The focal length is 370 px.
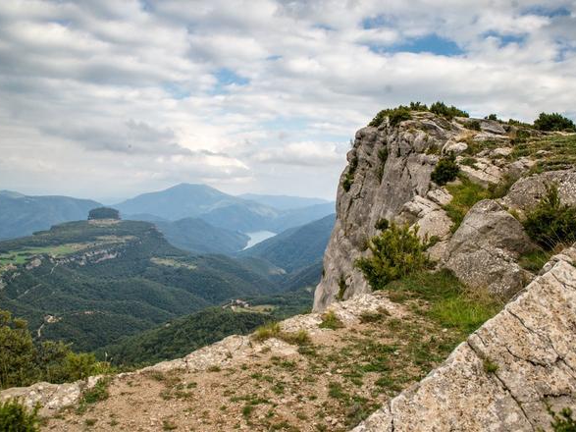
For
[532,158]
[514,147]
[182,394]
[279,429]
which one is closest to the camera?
[279,429]

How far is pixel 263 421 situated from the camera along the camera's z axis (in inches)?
395

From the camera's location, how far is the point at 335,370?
1247 cm

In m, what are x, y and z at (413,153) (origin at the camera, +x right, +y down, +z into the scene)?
(12.14, -6.01, 35.70)

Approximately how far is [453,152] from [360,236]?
567 inches

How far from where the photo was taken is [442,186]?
28.5m

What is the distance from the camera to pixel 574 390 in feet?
24.3

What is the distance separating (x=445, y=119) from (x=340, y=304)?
3112cm

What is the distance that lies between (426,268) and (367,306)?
5.03 meters

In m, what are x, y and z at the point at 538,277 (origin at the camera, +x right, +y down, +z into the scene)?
(6.63, 1.62, 9.74)

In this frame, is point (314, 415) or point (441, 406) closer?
point (441, 406)

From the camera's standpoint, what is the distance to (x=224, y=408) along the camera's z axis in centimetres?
1078

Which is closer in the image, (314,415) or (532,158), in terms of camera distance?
(314,415)

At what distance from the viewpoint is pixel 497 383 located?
26.3ft

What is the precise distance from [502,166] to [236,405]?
25163 millimetres

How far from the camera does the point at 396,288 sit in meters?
18.9

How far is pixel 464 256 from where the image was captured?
60.0 ft

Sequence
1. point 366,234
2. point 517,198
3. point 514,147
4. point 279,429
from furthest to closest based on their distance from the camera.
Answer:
point 366,234 → point 514,147 → point 517,198 → point 279,429

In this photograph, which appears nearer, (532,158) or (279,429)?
(279,429)

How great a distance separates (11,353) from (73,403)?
30.8 m

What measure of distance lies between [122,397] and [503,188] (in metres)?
23.3

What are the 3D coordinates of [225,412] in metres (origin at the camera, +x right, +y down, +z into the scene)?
(-1.78, 5.60, 10.60)

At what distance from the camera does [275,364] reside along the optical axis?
43.4 feet
